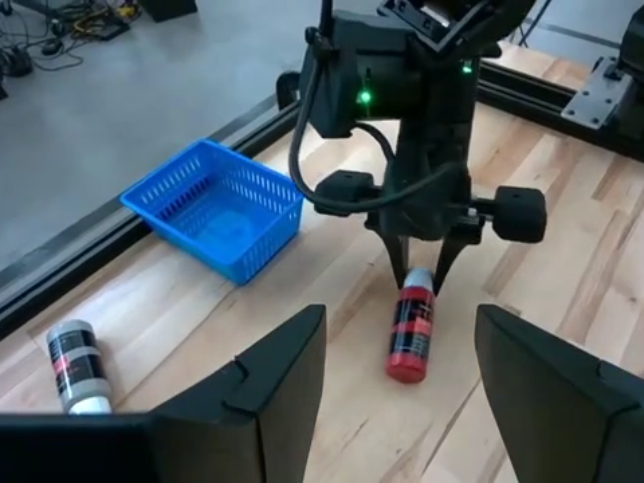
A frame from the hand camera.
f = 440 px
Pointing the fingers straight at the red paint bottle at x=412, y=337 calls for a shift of 1.1 in to the right and 5.3 in down.
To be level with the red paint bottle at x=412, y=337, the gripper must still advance 8.2 in.
